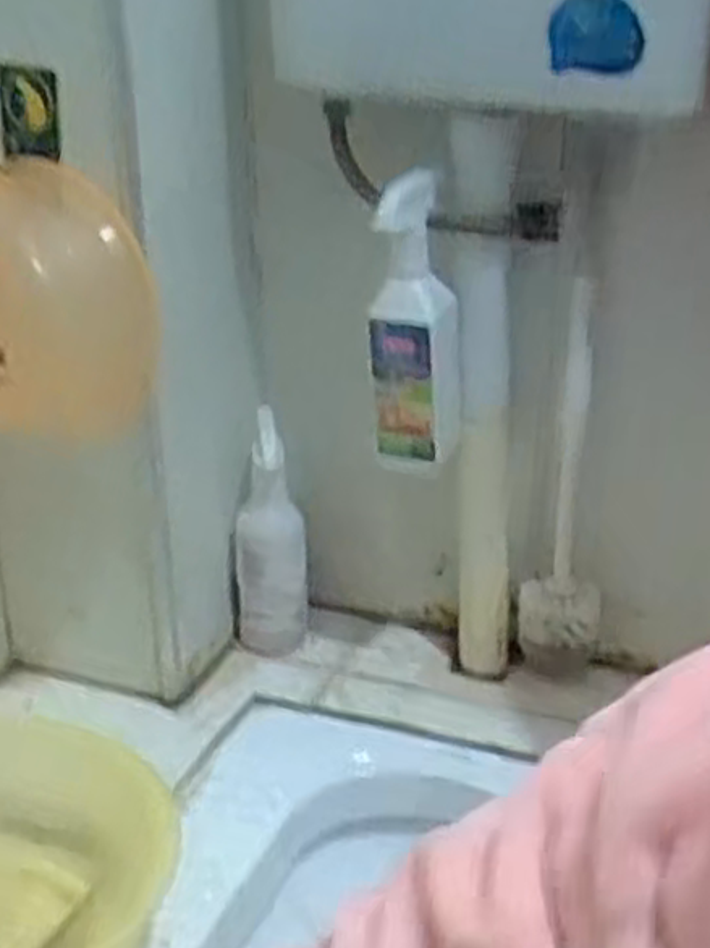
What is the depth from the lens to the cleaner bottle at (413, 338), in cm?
99.4
